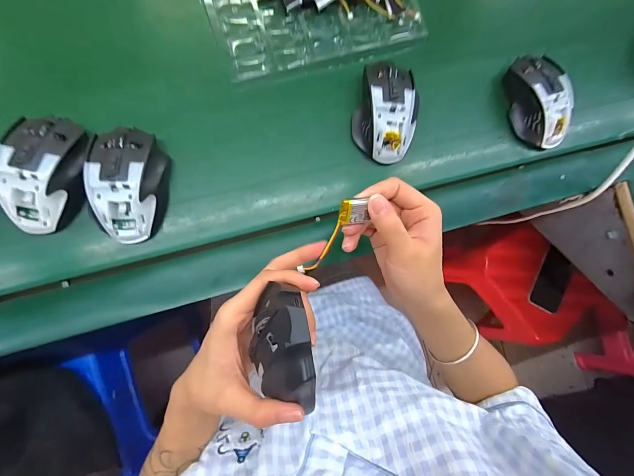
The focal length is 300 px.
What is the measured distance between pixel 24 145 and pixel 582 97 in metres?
1.434

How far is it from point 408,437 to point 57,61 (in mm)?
771

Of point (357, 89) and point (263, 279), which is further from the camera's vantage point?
point (357, 89)

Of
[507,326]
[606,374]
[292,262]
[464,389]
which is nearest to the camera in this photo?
[292,262]

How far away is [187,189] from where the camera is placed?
0.340m

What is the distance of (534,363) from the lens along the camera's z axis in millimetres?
1339

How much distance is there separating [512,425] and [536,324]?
1.777 ft

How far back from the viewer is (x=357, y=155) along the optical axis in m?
0.368

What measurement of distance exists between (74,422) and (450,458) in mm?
521

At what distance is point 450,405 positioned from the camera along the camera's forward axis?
0.897 feet

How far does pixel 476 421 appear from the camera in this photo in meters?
0.267

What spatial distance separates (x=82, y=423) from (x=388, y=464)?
1.546ft

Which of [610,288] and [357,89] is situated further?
[610,288]

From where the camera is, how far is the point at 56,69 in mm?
542

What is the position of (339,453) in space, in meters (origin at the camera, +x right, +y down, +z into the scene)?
(0.018, 0.177, 0.248)

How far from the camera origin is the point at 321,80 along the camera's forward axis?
0.361 m

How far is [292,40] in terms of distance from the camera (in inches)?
14.20

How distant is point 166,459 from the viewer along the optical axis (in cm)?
28.2

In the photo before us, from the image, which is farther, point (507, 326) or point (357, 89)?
point (507, 326)

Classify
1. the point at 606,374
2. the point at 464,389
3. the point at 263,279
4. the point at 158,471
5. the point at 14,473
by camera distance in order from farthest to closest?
1. the point at 606,374
2. the point at 14,473
3. the point at 464,389
4. the point at 158,471
5. the point at 263,279

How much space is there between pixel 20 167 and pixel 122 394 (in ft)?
1.369

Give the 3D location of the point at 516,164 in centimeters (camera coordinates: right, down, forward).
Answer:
(25.4, -9.4, 38.5)

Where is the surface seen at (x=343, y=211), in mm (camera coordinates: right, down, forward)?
(20, -20, 226)
